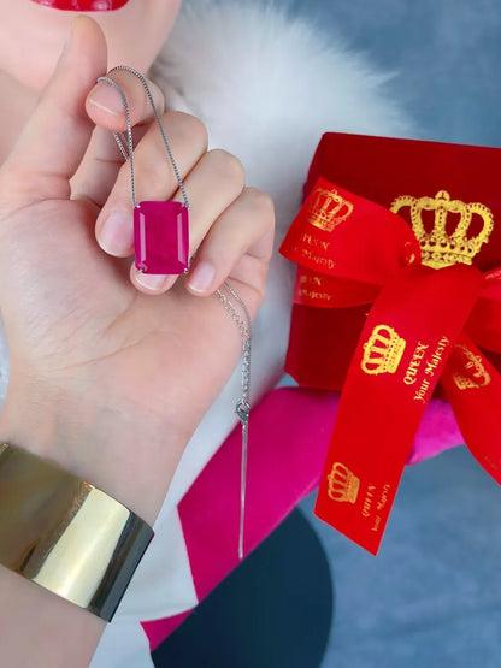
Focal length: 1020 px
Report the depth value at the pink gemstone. 11.3 in
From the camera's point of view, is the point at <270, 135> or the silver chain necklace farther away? The point at <270, 135>
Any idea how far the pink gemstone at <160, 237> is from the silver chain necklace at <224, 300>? 2.3 in
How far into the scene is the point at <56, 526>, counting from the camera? 11.4 in
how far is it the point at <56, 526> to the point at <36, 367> 2.1 in
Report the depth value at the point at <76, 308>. 12.5 in
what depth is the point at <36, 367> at 12.5 in
